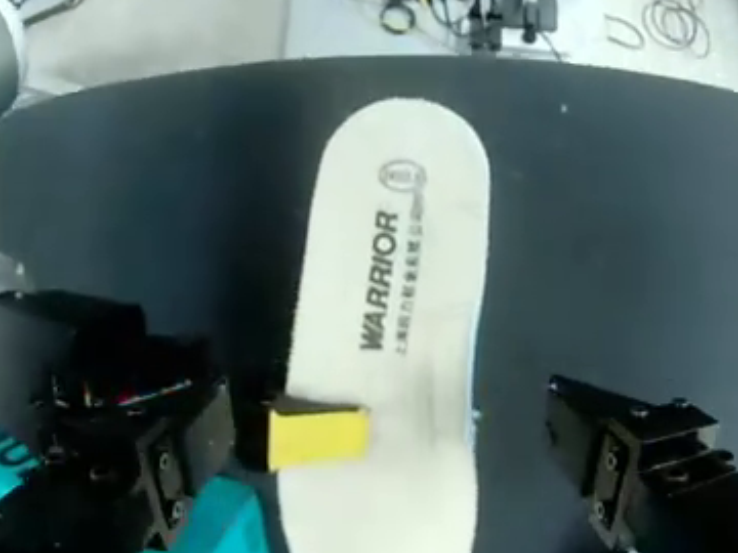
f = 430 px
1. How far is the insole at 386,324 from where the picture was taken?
Roughly 15.9 centimetres
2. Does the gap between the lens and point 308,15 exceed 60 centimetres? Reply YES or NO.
YES
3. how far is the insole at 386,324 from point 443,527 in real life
Roughly 9.3 centimetres
